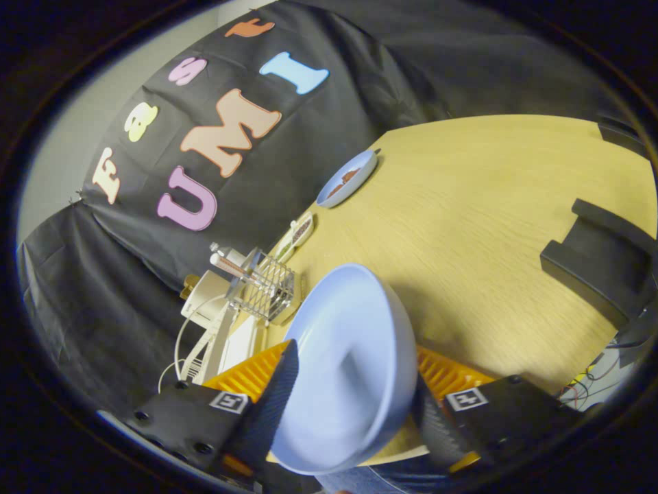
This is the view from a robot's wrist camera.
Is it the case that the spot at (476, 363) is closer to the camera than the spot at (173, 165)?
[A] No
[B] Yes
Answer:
B
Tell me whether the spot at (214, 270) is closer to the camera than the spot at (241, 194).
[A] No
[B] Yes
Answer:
A
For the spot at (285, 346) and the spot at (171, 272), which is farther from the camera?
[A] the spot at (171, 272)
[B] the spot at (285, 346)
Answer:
A
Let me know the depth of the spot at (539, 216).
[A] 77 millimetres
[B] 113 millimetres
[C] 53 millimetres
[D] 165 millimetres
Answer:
B
